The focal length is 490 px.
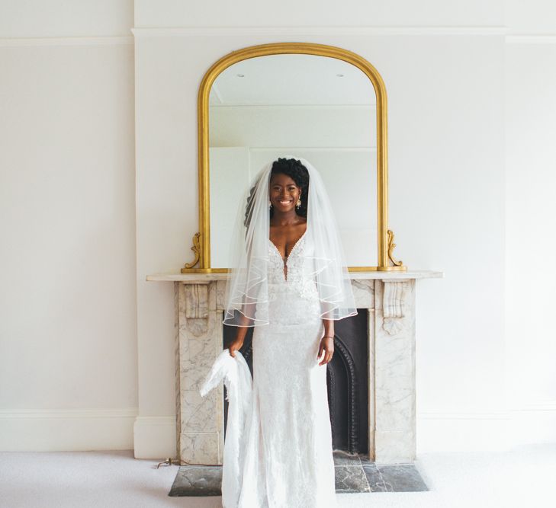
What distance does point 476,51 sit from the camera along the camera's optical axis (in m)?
3.20

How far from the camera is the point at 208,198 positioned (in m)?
3.20

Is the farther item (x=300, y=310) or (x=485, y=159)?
(x=485, y=159)

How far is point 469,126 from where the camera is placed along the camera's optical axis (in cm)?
322

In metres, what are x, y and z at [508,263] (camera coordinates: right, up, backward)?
(1.59, -0.07, -3.39)

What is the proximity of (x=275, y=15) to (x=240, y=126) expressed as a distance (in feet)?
2.51

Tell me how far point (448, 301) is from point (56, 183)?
9.07ft

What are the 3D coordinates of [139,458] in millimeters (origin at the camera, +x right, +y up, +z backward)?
(-901, -1335, -3211)

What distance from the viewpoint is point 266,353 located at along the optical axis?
2.46 meters

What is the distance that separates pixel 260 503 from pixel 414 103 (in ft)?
8.38

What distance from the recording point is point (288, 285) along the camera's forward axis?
7.98ft

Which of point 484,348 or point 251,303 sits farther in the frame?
point 484,348

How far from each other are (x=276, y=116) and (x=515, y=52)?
171cm

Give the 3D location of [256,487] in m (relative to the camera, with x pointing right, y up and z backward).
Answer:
(-0.11, -1.17, -2.45)

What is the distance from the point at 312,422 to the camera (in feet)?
7.93

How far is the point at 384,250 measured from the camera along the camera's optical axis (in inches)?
125

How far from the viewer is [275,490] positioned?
2406 millimetres

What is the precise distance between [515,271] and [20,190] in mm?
3444

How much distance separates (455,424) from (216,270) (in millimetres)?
1870

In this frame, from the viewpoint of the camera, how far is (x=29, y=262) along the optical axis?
133 inches

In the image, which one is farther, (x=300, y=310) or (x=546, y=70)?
(x=546, y=70)
